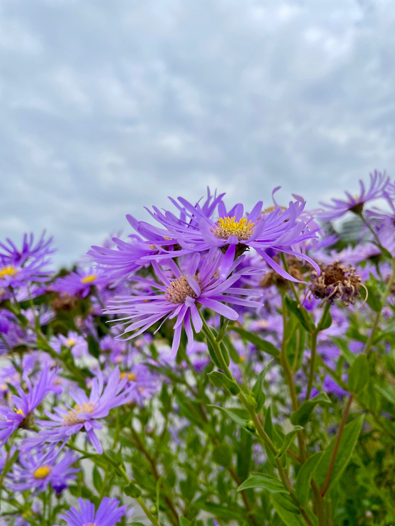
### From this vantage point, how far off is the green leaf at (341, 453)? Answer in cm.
Approximately 17.9 cm.

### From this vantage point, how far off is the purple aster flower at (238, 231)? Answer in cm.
Approximately 14.5 cm.

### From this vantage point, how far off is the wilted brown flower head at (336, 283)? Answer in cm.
Approximately 18.0 cm.

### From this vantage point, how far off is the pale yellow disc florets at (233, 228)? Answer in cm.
Approximately 14.6 cm.

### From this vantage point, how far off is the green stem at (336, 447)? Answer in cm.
Approximately 17.5 cm.

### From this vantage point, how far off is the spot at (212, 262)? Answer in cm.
Approximately 14.1 cm.

